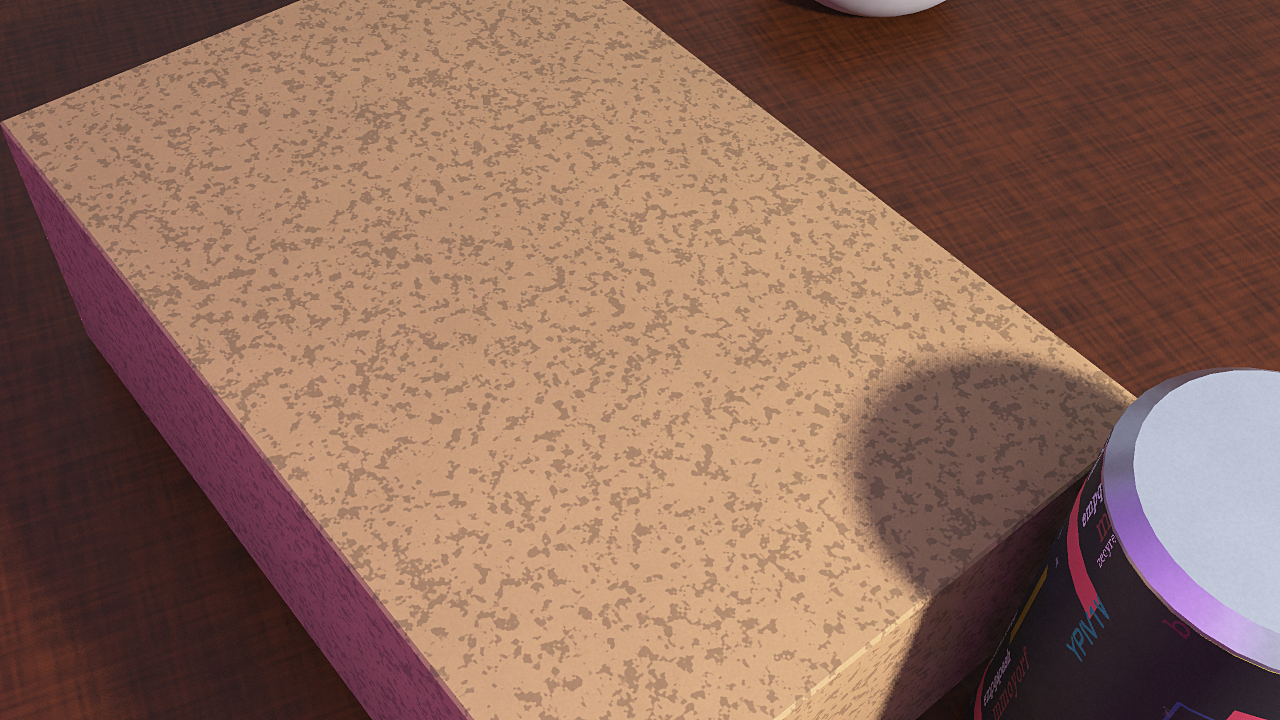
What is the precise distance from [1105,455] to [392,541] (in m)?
0.136

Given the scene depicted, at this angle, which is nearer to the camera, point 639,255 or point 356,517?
point 356,517

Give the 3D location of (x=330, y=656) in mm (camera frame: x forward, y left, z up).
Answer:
(334, 76, -73)

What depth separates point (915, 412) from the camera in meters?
0.293

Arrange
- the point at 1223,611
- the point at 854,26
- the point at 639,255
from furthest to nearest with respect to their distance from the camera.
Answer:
1. the point at 854,26
2. the point at 639,255
3. the point at 1223,611

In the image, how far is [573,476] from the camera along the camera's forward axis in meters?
0.278

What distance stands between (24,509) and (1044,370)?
0.267 metres

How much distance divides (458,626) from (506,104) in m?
0.151

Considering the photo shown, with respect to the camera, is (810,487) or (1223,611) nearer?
(1223,611)

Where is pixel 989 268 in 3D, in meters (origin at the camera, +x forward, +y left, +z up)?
(0.438, -0.113, 0.030)

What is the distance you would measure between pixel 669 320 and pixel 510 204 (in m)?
0.052

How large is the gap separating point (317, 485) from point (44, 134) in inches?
5.19

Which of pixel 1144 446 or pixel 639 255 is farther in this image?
pixel 639 255

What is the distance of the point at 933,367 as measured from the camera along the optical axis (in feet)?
0.988

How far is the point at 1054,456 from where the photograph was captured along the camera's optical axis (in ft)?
0.942

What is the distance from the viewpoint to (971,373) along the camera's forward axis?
301 millimetres

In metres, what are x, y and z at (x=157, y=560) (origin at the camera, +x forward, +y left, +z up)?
(0.357, 0.127, -0.053)

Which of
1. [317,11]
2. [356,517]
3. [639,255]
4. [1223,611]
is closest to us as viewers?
[1223,611]

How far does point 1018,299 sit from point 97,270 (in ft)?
0.892

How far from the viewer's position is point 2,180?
444 mm

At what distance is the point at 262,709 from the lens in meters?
0.332

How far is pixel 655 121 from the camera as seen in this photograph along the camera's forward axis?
350 mm

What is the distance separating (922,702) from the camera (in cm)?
32.8
